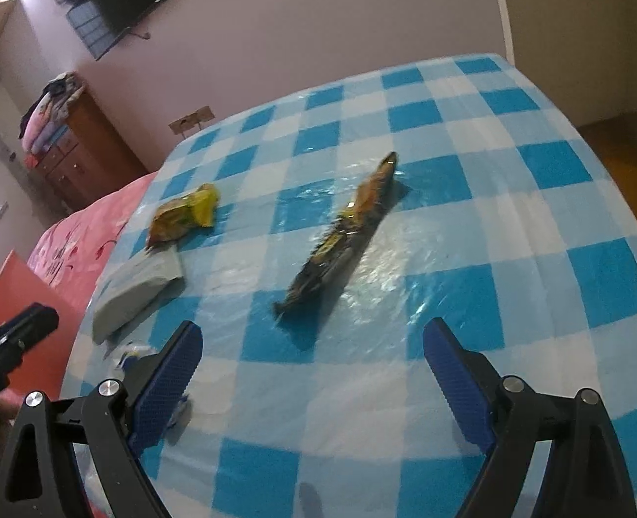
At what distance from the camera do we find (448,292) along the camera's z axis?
17.1 cm

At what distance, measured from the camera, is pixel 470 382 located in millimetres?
76

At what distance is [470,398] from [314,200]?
219 millimetres

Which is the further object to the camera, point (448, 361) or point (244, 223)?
point (244, 223)

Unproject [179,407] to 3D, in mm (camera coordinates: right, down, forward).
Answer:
(-103, 114, 192)

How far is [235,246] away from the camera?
0.272 m

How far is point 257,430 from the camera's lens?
16.5cm

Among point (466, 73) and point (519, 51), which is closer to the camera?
point (466, 73)

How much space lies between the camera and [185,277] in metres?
0.276

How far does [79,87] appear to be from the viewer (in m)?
1.293

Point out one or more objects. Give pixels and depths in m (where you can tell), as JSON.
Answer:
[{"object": "long dark wrapper", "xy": [343, 231], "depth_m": 0.217}, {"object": "checked tabletop", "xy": [535, 260], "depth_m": 0.155}, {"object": "white-and-blue wrapper", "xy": [132, 354]}]

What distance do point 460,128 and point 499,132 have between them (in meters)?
0.040

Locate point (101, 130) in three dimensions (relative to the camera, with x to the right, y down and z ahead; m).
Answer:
(-1.508, -0.866, 1.558)

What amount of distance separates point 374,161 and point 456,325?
0.554ft

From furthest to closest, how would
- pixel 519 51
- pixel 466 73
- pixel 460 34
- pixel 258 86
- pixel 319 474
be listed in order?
pixel 258 86, pixel 460 34, pixel 519 51, pixel 466 73, pixel 319 474

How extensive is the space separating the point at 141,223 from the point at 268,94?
129.7 centimetres

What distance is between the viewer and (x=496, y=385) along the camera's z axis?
7.1 cm

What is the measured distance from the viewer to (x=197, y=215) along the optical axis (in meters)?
0.299
